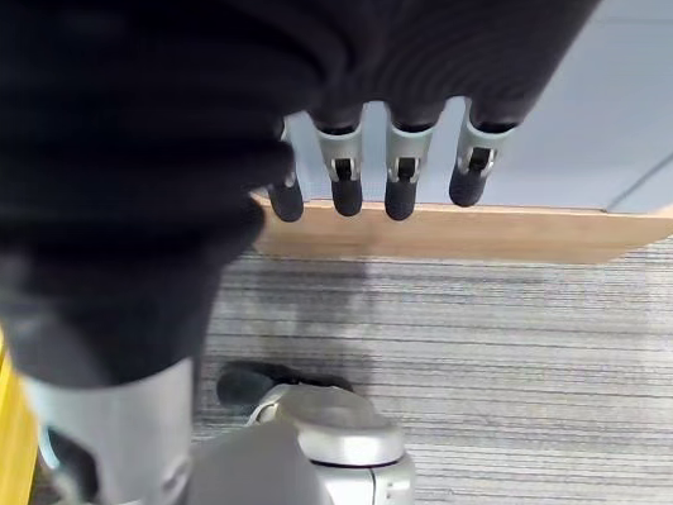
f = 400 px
1. Distance from camera to point (653, 460) minus distance to point (134, 475): what is it?
Approximately 432 millimetres.
2. Next, the distance between point (315, 215) and point (197, 347).
Approximately 380 millimetres.
3. Depth of point (414, 20) from the viewer?
Approximately 70 millimetres.
